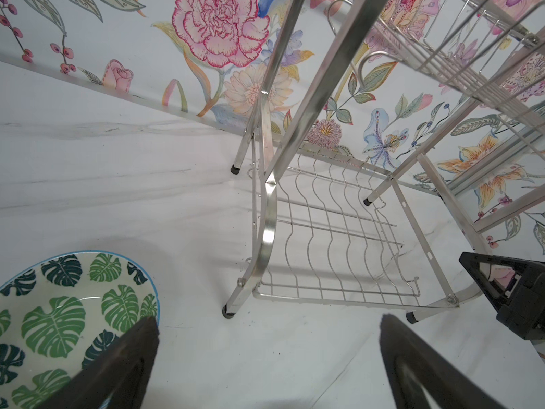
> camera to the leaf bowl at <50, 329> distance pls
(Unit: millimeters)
208mm
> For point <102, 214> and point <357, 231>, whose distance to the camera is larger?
point <357, 231>
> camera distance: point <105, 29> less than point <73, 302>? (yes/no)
no
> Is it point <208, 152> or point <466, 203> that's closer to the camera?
point <208, 152>
